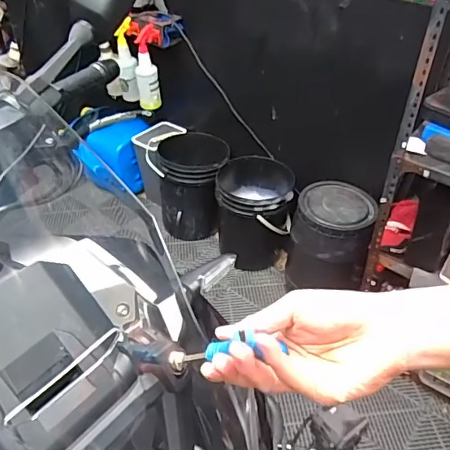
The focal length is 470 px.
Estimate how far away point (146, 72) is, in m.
1.82
